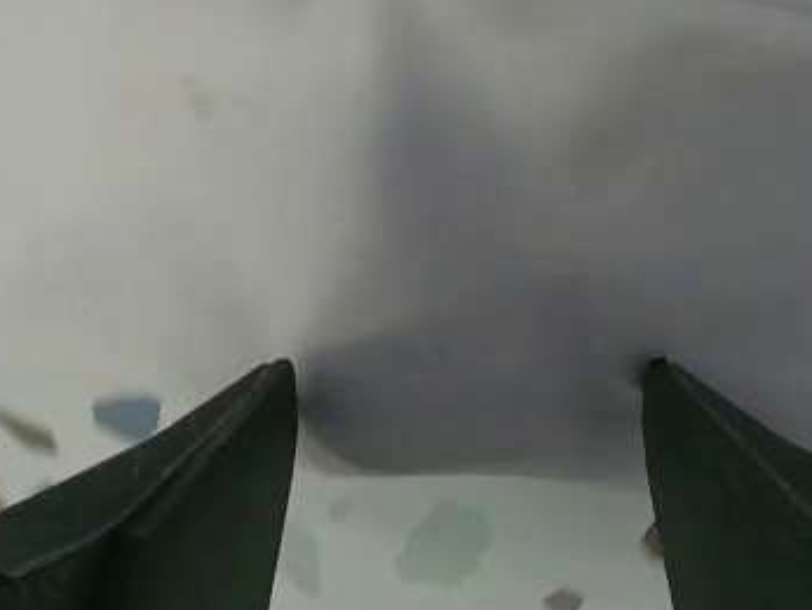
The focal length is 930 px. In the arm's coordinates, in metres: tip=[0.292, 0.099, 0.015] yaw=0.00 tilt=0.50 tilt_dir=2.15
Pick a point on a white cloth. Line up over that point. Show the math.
White cloth: pixel (137, 66)
Going straight down, the gripper lands at: (484, 355)
Error right in the image ~ -0.059 m
Error up in the image ~ 0.046 m
Image right, in the arm's axes = (cos(yaw), sin(yaw)) = (cos(0.00), sin(0.00)) = (1.000, 0.000)
Image up, in the arm's axes = (-sin(yaw), cos(yaw)) = (0.000, 1.000)
Move = error right * image right + error up * image up = -0.059 * (1.000, 0.000) + 0.046 * (0.000, 1.000) = (-0.059, 0.046) m
Goal = tip + move = (0.292, 0.099) + (-0.059, 0.046) = (0.233, 0.145) m
Distance to move = sqrt((-0.059)**2 + 0.046**2) = 0.075 m
Lined up already (within 0.02 m)? 0.075 >= 0.02, so no
